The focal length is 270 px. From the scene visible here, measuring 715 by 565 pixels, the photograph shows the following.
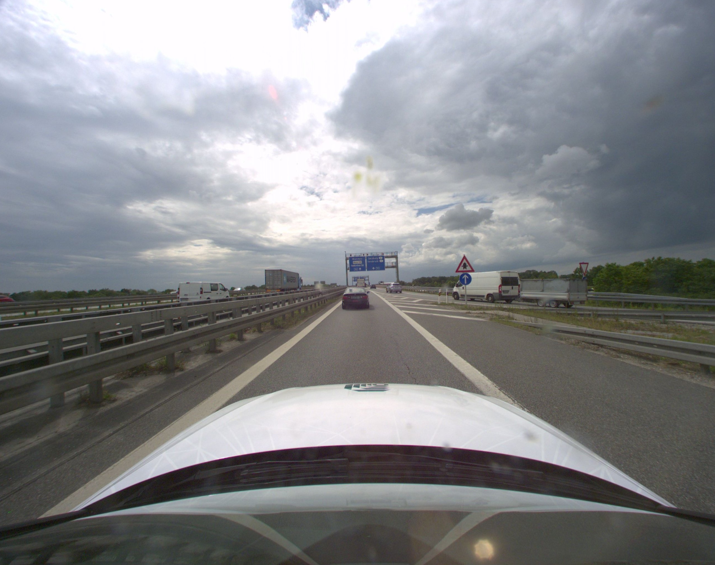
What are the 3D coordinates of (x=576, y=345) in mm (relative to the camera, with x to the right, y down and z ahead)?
(5064, 1445, 6121)

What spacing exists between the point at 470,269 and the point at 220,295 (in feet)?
64.6

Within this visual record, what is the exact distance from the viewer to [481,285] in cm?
2096

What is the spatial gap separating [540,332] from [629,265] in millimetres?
76769

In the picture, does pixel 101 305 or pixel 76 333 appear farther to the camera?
pixel 101 305

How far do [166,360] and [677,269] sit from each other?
81500 millimetres

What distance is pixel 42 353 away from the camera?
3.85m

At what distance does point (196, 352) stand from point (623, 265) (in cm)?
8300

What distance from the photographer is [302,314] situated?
14036mm

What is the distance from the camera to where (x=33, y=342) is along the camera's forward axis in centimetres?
280

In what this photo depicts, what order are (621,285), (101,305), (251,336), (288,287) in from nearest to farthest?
(251,336) → (101,305) → (288,287) → (621,285)

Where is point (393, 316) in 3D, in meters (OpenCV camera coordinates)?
(1.68, 1.53, 12.38)

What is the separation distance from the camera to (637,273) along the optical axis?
5355 centimetres

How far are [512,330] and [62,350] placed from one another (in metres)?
9.58

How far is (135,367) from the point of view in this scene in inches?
147

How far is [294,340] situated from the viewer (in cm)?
760

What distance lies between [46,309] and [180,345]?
20424mm

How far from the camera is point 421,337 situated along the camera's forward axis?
7471 millimetres

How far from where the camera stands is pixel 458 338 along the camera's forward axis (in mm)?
7154

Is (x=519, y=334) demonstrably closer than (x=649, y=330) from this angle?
Yes

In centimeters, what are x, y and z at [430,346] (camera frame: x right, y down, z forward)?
(179, 154, 654)

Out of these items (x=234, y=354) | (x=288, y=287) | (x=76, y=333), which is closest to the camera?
(x=76, y=333)
